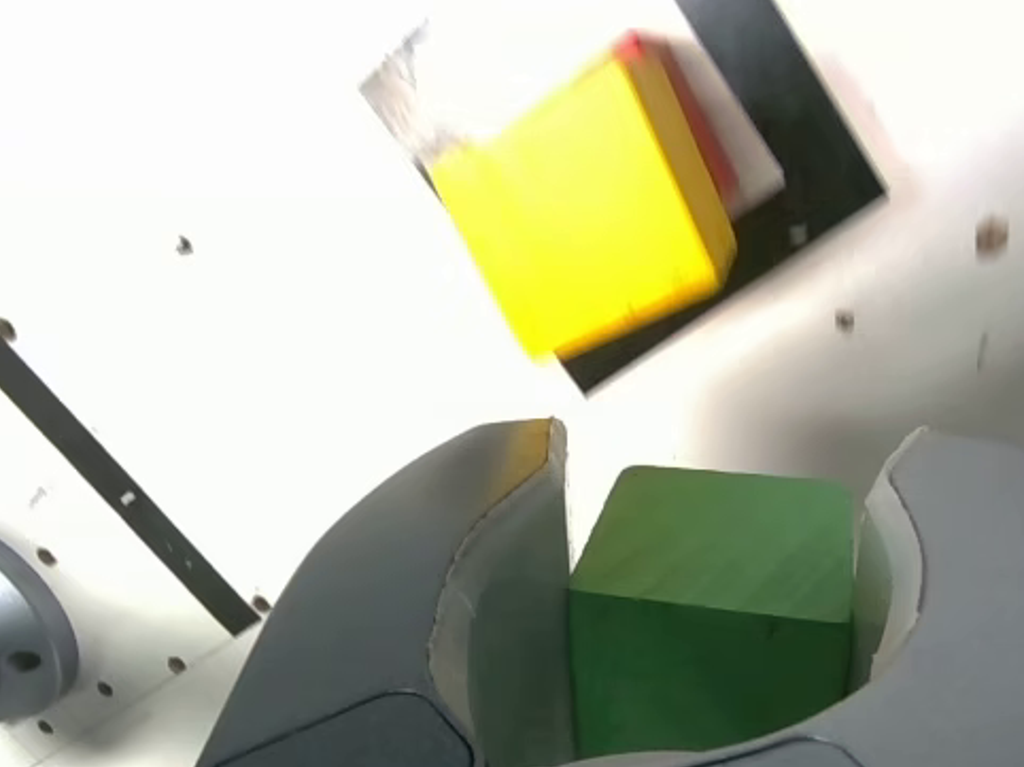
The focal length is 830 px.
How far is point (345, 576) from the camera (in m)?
0.088
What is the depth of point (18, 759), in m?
0.426
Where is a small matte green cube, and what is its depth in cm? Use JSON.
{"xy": [712, 576], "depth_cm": 11.8}
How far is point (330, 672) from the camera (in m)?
0.077
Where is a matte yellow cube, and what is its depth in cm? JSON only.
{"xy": [591, 217], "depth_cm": 14.5}
